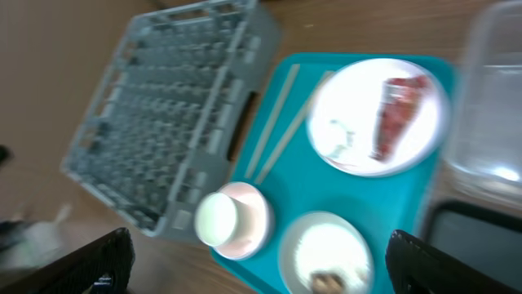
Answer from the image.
For the teal tray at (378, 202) versus the plate at (347, 100), the item nearer the tool tip is the teal tray.
The separation between the fingertips and the cup measures 12.2 inches.
